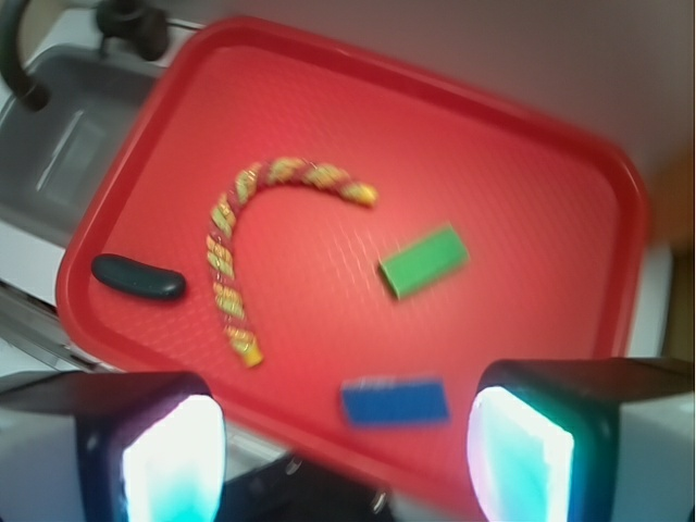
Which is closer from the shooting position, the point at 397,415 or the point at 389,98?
the point at 397,415

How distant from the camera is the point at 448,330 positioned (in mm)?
262

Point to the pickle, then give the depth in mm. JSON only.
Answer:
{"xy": [137, 278], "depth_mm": 254}

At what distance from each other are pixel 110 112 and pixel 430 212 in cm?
29.7

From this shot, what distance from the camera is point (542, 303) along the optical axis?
265 millimetres

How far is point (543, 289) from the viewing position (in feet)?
0.877

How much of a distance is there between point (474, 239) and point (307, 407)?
0.177 meters

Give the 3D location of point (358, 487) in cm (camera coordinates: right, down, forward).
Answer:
(1.8, 14.6, 23.0)

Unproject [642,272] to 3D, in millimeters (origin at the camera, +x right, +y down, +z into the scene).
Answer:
(252, 5, 270)

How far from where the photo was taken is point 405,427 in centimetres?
24.8

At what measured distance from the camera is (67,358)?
0.262 meters

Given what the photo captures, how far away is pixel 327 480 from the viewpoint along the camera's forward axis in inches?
9.11

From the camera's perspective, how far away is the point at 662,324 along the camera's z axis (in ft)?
0.856

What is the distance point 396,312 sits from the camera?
0.265 m

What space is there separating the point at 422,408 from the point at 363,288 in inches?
3.65

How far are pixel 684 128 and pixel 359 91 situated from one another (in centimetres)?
25.5
